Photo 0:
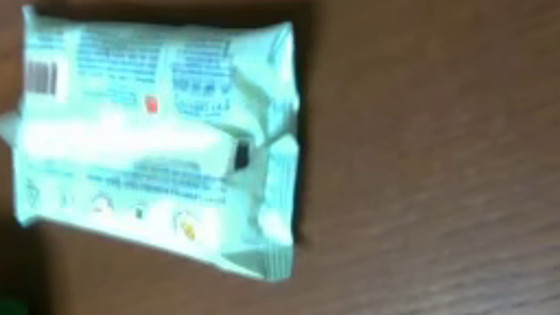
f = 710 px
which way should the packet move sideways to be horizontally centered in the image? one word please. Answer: right
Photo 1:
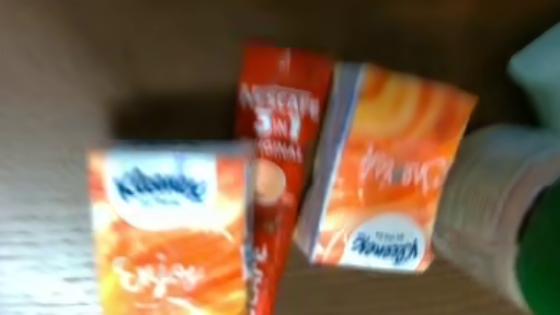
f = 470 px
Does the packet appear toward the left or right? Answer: right
